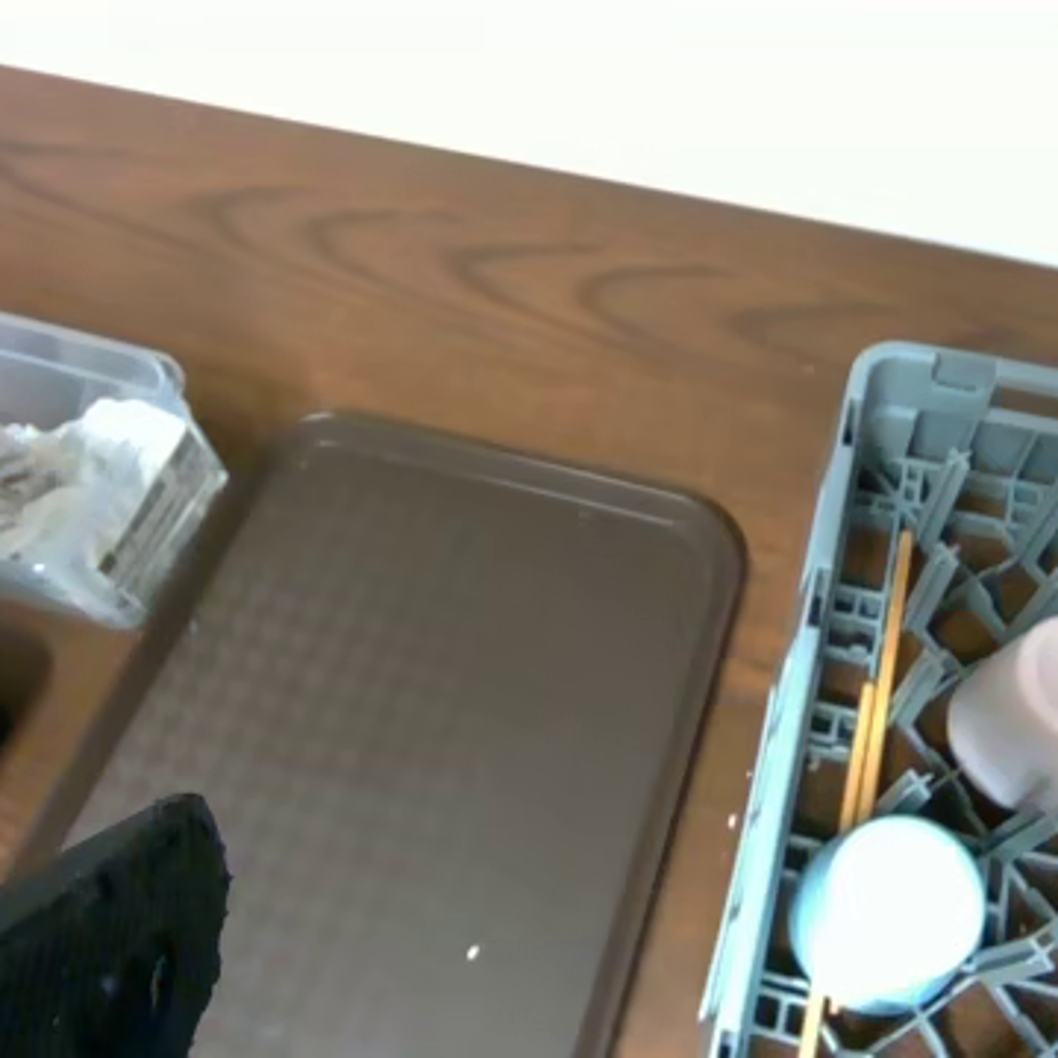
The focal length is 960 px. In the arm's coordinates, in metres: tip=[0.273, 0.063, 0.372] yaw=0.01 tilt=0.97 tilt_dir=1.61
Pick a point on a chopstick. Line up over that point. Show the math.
Chopstick: at (871, 706)
Spot straight below the gripper: (696, 1047)
Offset right in the image ~ 0.086 m
Offset up in the image ~ 0.147 m
Image right, in the arm's axes = (cos(yaw), sin(yaw)) = (cos(0.01), sin(0.01)) = (1.000, 0.010)
Image up, in the arm's axes = (-sin(yaw), cos(yaw)) = (-0.010, 1.000)
Move = offset right * image right + offset up * image up = 0.086 * (1.000, 0.010) + 0.147 * (-0.010, 1.000) = (0.085, 0.148) m
Goal = tip + move = (0.273, 0.063) + (0.085, 0.148) = (0.358, 0.211) m
Length of the move = sqrt(0.085**2 + 0.148**2) = 0.171 m
Lined up before the move (within 0.02 m)? 0.171 >= 0.02, so no
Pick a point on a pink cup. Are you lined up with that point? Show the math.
Pink cup: at (1056, 703)
Spot straight below the gripper: (696, 1047)
Offset right in the image ~ 0.145 m
Offset up in the image ~ 0.118 m
Image right, in the arm's axes = (cos(yaw), sin(yaw)) = (cos(0.01), sin(0.01)) = (1.000, 0.010)
Image up, in the arm's axes = (-sin(yaw), cos(yaw)) = (-0.010, 1.000)
Move = offset right * image right + offset up * image up = 0.145 * (1.000, 0.010) + 0.118 * (-0.010, 1.000) = (0.144, 0.119) m
Goal = tip + move = (0.273, 0.063) + (0.144, 0.119) = (0.417, 0.182) m
Length of the move = sqrt(0.144**2 + 0.119**2) = 0.187 m
Lined up (within 0.02 m)? 0.187 >= 0.02, so no
